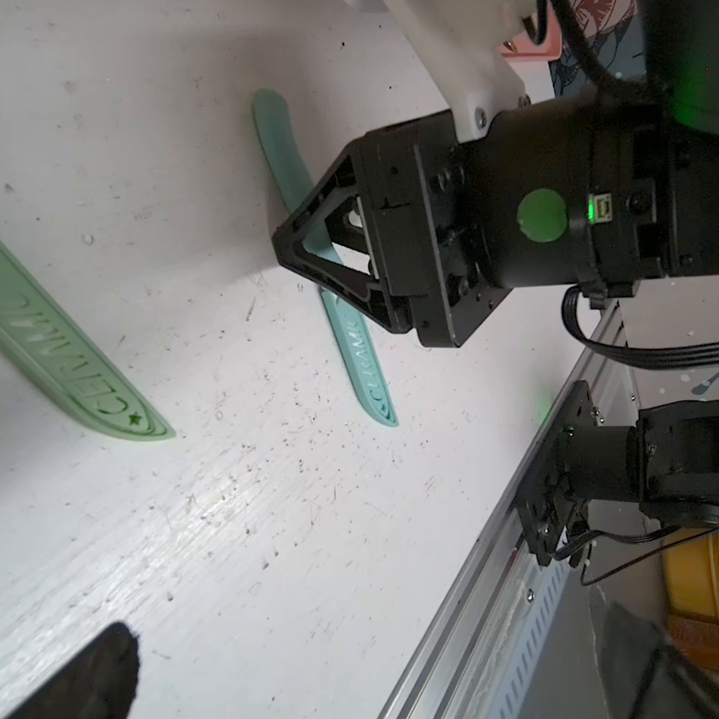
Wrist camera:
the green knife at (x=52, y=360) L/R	left
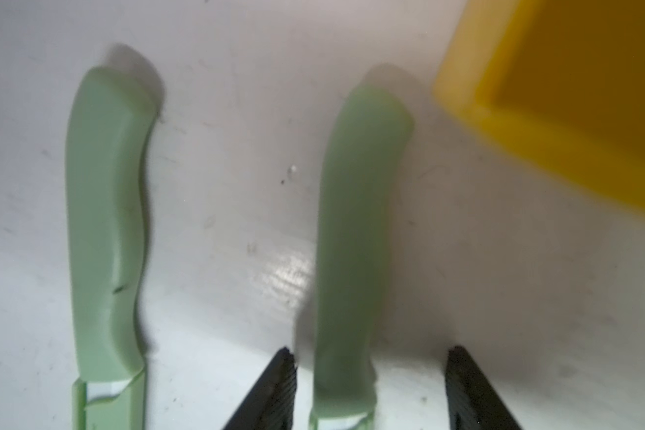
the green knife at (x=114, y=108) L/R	left
